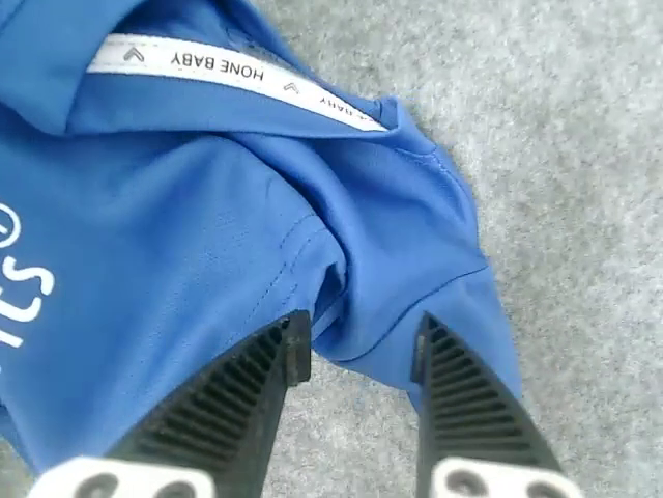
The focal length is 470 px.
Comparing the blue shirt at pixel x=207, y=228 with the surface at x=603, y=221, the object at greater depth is the surface at x=603, y=221.
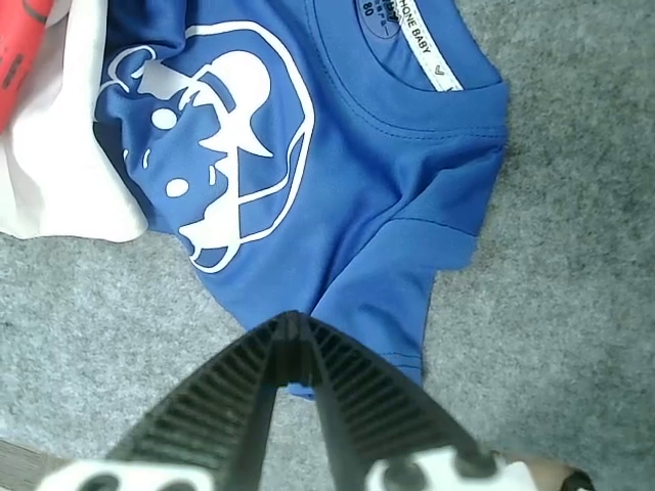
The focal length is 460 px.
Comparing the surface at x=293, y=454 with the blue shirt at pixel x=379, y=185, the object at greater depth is the surface at x=293, y=454.
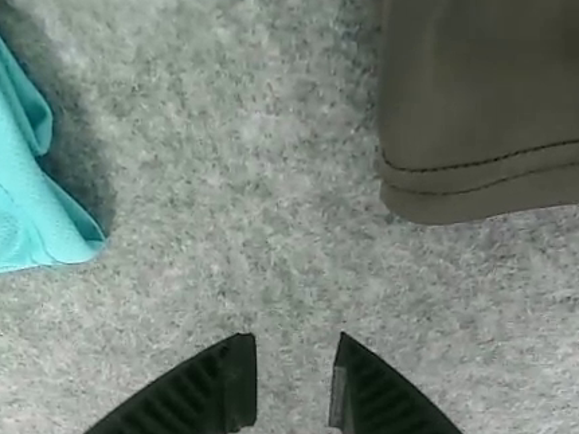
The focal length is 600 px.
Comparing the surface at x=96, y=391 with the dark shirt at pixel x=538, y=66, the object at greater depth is the surface at x=96, y=391.
